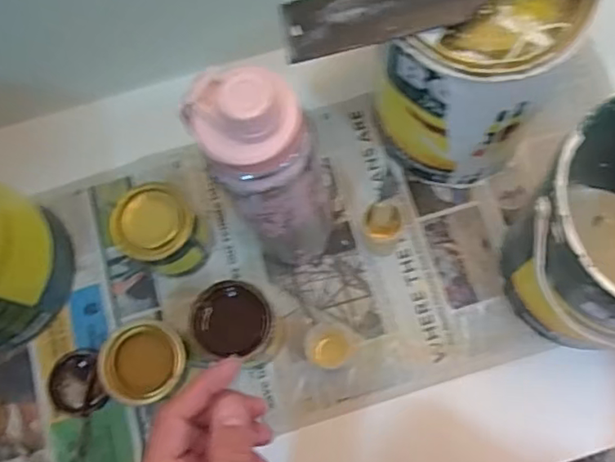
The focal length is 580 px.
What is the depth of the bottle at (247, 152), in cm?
46.4
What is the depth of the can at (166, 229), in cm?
55.8
